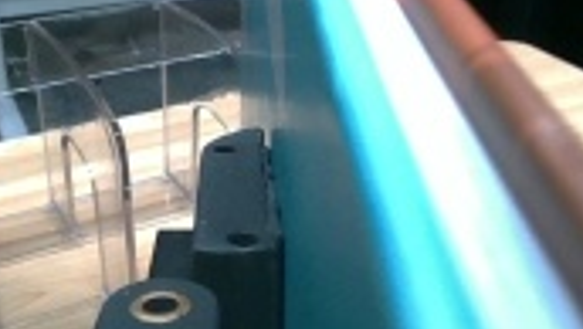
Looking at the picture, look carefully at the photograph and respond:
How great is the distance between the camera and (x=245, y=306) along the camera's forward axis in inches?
3.79

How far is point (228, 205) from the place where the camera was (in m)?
0.107

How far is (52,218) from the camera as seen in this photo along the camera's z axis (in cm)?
44.1

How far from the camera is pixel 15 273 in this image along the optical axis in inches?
15.72

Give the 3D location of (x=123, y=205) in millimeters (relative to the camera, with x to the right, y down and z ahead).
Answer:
(-73, 18, 315)

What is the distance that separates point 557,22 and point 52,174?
1.458 meters

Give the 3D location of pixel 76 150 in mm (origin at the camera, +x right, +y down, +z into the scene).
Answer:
(-111, -7, 372)

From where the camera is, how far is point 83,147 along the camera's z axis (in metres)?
0.358

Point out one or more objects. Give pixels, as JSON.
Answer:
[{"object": "book", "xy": [394, 252]}]

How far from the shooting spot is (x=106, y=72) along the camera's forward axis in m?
0.422

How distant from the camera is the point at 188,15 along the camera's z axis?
418 millimetres

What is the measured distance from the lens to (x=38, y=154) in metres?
0.506
